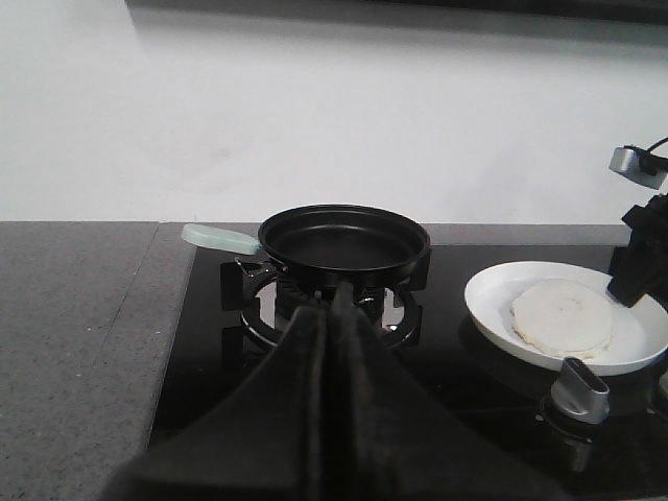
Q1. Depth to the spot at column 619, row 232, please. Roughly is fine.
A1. About 83 cm.

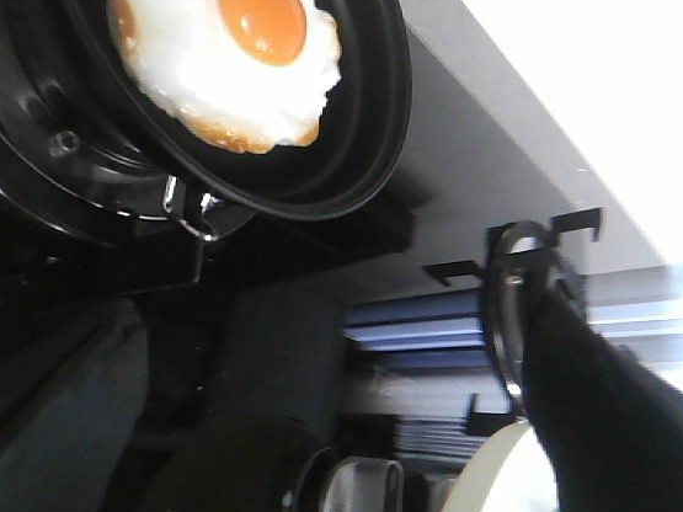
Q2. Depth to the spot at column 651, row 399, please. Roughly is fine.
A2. About 8 cm.

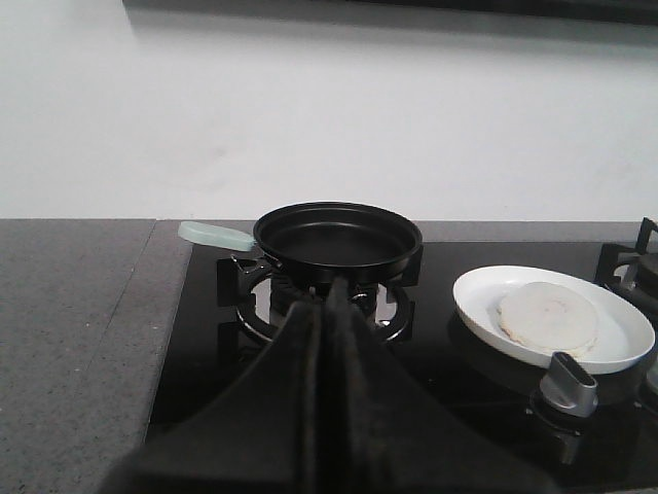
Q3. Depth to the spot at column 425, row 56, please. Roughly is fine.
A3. About 71 cm.

